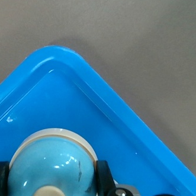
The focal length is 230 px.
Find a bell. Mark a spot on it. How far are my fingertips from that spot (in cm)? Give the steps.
Where the fingertips would meet: pixel (51, 170), depth ≈ 16.4 cm
Bell: pixel (51, 175), depth ≈ 12.6 cm
Forward = object depth − fingertip depth = 12.6 − 16.4 = -3.8 cm
Right of the fingertips ≈ 0.2 cm
Down from the fingertips ≈ -1.1 cm
Straight-line distance = √(forward² + right² + down²) = √((-3.8)² + 0.2² + (-1.1)²) = 4.0 cm
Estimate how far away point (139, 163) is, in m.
0.26
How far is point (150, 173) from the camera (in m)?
0.26
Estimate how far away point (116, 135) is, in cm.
25.5
